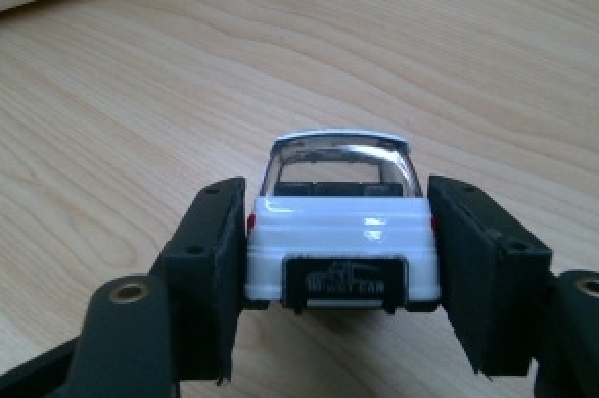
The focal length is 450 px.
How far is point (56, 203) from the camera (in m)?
0.158
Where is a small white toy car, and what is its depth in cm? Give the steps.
Pixel: (340, 252)
Opposite edges: (248, 220), (432, 220)
Span in pixels = 432 - 248 = 184 px
True span ≈ 3.7 cm
Distance from the camera = focal length · true span / span in pixels = 450 · 3.7 / 184 = 9.0 cm
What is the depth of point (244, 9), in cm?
22.4
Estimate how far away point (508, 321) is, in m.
0.072
